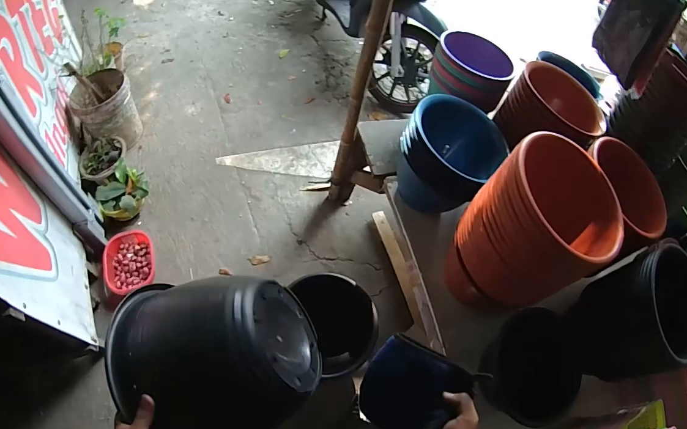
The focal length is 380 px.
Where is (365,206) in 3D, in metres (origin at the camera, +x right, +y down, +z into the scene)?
(0.094, -0.037, 1.643)

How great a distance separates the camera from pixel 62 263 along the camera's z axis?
1024mm

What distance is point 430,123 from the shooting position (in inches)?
39.54

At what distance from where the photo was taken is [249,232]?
1573 millimetres

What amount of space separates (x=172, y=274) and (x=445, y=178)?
1097mm

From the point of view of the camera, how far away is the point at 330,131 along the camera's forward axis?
1.849 m

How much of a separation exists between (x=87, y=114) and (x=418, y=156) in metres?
1.447

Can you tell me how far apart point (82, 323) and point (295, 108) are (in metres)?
1.453

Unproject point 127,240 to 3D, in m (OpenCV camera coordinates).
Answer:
(-0.913, 0.095, 1.410)

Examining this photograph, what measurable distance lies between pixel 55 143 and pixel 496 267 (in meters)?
1.599

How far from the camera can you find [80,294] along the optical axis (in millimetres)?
1090

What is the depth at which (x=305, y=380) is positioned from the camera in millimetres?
449

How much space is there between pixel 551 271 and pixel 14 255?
1316 mm

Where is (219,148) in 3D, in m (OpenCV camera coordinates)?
(-0.596, -0.331, 1.750)

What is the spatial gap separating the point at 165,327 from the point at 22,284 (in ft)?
2.317

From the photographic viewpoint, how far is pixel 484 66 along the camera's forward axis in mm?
1048

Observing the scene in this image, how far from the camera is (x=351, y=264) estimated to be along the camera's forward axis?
154.5 centimetres

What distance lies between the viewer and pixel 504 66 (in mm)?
1071
